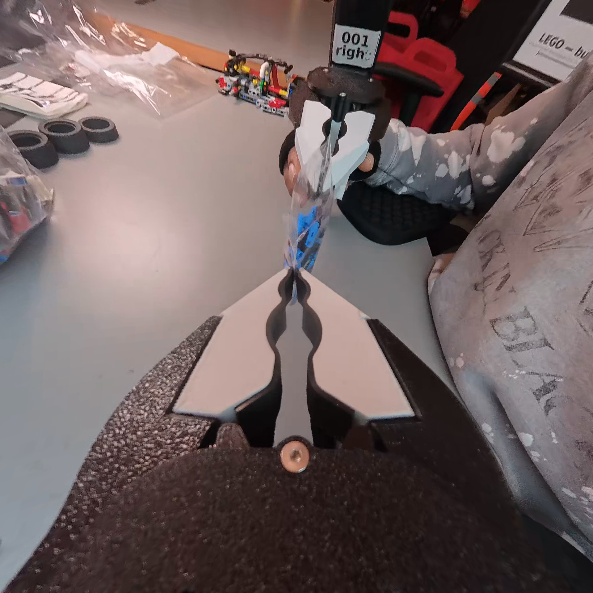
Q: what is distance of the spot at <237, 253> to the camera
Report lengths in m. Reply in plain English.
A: From the lens, the spot at <237, 253> is about 0.283 m away.
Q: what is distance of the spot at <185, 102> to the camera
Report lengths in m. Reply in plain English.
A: From the lens, the spot at <185, 102> is about 0.439 m away.
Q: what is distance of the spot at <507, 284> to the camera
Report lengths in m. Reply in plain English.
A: From the lens, the spot at <507, 284> is about 0.216 m away.
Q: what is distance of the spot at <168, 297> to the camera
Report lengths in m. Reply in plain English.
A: From the lens, the spot at <168, 297> is about 0.236 m away.
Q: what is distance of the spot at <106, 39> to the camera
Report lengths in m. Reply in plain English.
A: From the lens, the spot at <106, 39> is about 0.441 m away.
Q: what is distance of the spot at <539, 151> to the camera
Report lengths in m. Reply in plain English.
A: From the lens, the spot at <539, 151> is about 0.254 m away.
